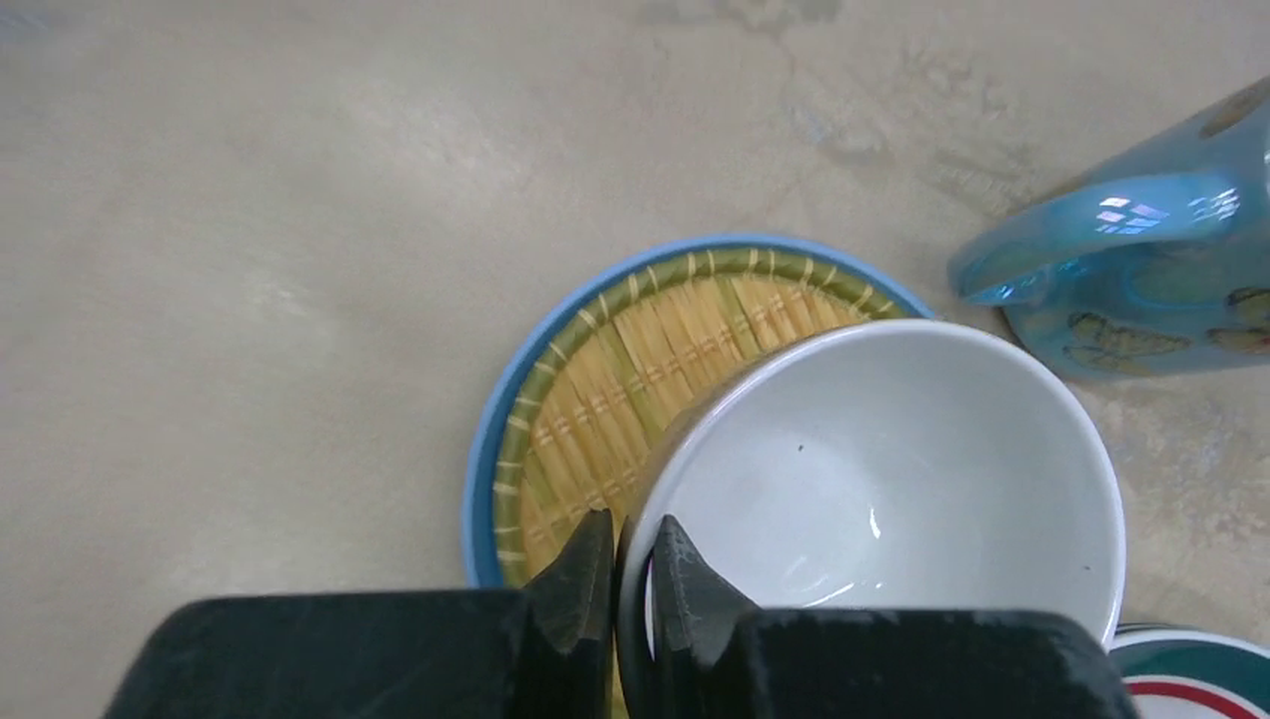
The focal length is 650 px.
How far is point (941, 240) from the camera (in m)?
0.279
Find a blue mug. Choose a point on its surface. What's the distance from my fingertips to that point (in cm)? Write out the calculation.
Where the fingertips would meet: pixel (635, 528), depth ≈ 14.6 cm
Blue mug: pixel (1122, 270), depth ≈ 20.8 cm
Ahead = object depth - fingertip depth = 20.8 - 14.6 = 6.2 cm
Right of the fingertips ≈ 15.7 cm
Down from the fingertips ≈ -6.7 cm
Straight-line distance = √(ahead² + right² + down²) = √(6.2² + 15.7² + (-6.7)²) = 18.2 cm
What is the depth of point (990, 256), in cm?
21.2
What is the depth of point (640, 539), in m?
0.120
